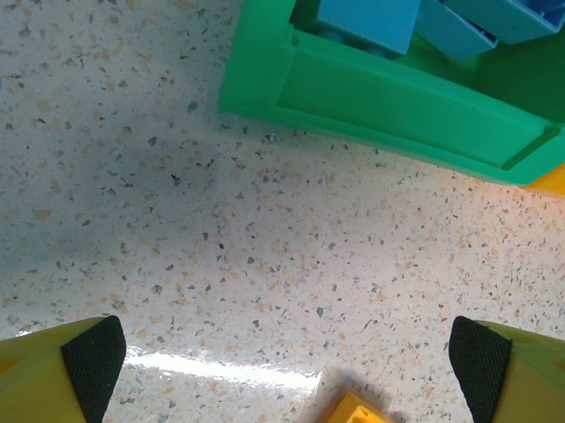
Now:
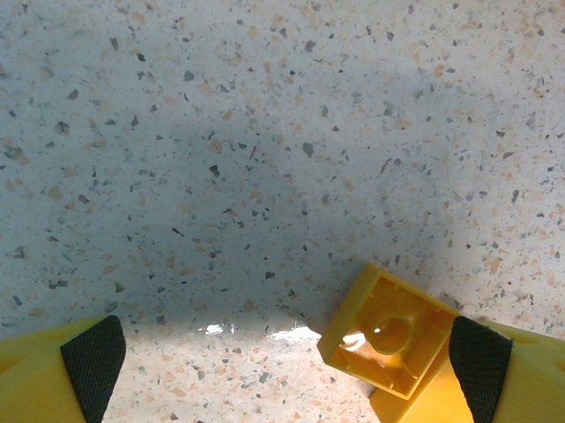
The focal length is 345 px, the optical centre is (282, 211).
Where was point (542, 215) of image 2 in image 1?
hidden
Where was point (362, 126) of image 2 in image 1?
[356, 298]
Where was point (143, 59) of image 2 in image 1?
[222, 247]
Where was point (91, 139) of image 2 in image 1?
[175, 298]
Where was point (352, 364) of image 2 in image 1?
out of view
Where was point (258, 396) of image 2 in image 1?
out of view
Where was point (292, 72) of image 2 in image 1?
[318, 262]
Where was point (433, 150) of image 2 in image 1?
[398, 315]
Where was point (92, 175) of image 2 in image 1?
[170, 323]
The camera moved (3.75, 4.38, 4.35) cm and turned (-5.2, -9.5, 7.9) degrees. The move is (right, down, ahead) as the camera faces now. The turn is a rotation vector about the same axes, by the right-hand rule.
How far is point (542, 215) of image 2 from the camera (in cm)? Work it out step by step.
In image 1: hidden, so can't triangulate
Depth ~ 11.7 cm
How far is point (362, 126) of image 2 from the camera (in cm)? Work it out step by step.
In image 1: (356, 298)
Lens distortion: small
Without the rotation = (356, 298) rotated by (5.2, 9.5, -7.9) degrees = (426, 254)
Shift in y = 254 - 126 = 128 px
Pixels from centre = 254 - 211 = 43 px
Depth = (focal length * move down - pixels from centre * move ahead) / shift = (345 * 4.38 - 43 * 4.35) / 128 = (1511.1 - 187.05) / 128 = 1324.05 / 128 = 10.3 cm
